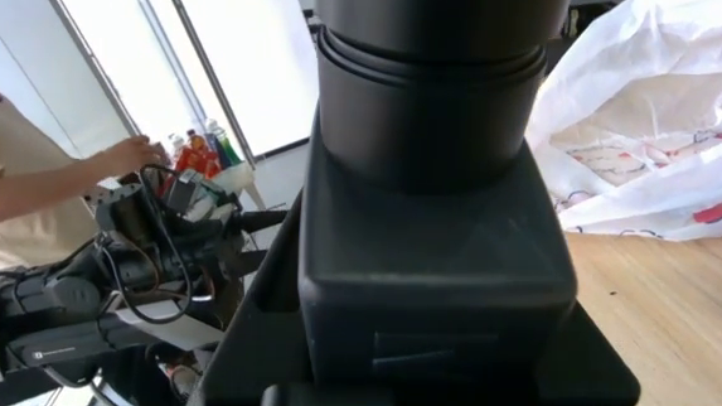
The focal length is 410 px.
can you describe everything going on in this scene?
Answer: a big black piece of equipment fills the middle of the view, over a light wood-look surface with a crinkled white plastic bag on the right. on the left there's a black robot arm with cables looped around it, and a person's arm reaching in behind it. some colorful items and bright white panels or windows are in the background.
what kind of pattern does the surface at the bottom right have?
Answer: light wood grain
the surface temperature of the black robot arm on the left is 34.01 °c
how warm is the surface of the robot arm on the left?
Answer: 34.01 °c
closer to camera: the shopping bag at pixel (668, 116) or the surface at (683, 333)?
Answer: the surface at (683, 333)
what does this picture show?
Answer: a close-up of black robot hardware above a wood-look surface, with another robot arm and a person's arm off to the left and a white plastic bag on the right.
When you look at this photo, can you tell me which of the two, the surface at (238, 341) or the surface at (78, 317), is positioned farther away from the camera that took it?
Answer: the surface at (78, 317)
